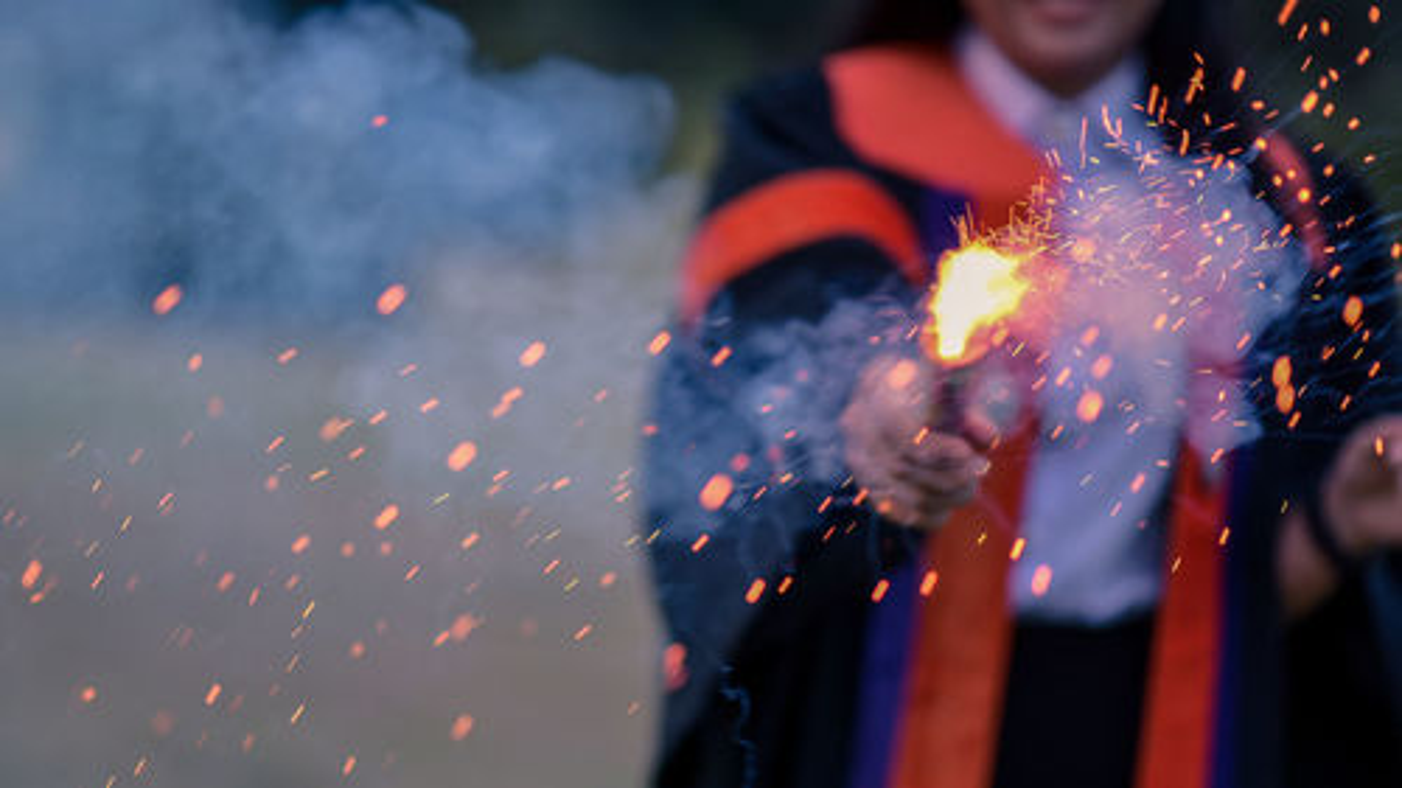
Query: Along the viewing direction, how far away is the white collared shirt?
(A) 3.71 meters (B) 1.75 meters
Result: B
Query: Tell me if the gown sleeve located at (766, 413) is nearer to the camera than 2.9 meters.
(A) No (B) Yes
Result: B
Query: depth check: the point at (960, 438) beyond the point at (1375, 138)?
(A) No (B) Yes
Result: A
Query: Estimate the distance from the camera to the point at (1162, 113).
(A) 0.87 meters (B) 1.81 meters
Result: B
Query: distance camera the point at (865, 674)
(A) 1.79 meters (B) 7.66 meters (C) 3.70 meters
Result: A
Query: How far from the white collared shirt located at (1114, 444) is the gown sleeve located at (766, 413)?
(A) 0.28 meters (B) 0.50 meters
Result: A
